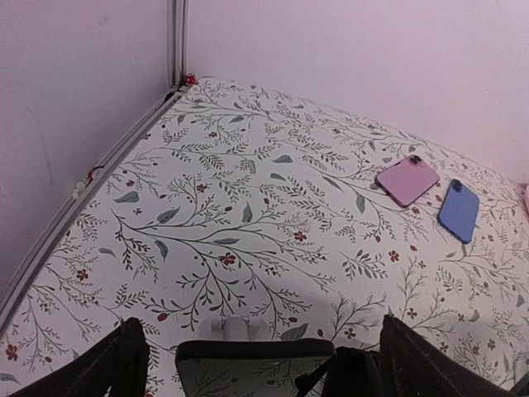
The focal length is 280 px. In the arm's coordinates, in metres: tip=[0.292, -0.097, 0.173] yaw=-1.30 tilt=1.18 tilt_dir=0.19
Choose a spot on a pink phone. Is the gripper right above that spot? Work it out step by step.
Pink phone: pixel (407, 179)
Going straight down, the gripper lands at: (257, 344)
Gap right in the picture ≈ 0.270 m
Gap up in the picture ≈ 0.279 m
Picture right, in the arm's axes = (cos(yaw), sin(yaw)) = (cos(-1.30), sin(-1.30)) = (0.267, -0.964)
Picture up, in the arm's axes = (-sin(yaw), cos(yaw)) = (0.964, 0.267)
Move = gap right · picture right + gap up · picture up = 0.270 · (0.267, -0.964) + 0.279 · (0.964, 0.267) = (0.341, -0.186) m
New position = tip + move = (0.292, -0.097) + (0.341, -0.186) = (0.633, -0.283) m
Length of the move = √(0.341² + (-0.186)²) = 0.388 m
Lined up (within 0.02 m)? 0.388 ≥ 0.02, so no
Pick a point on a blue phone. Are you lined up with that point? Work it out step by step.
Blue phone: pixel (458, 214)
Going straight down, the gripper lands at: (257, 344)
Gap right in the picture ≈ 0.359 m
Gap up in the picture ≈ 0.214 m
Picture right, in the arm's axes = (cos(yaw), sin(yaw)) = (cos(-1.30), sin(-1.30)) = (0.267, -0.964)
Picture up, in the arm's axes = (-sin(yaw), cos(yaw)) = (0.964, 0.267)
Move = gap right · picture right + gap up · picture up = 0.359 · (0.267, -0.964) + 0.214 · (0.964, 0.267) = (0.302, -0.289) m
New position = tip + move = (0.292, -0.097) + (0.302, -0.289) = (0.594, -0.386) m
Length of the move = √(0.302² + (-0.289)²) = 0.418 m
Lined up (within 0.02 m)? 0.418 ≥ 0.02, so no
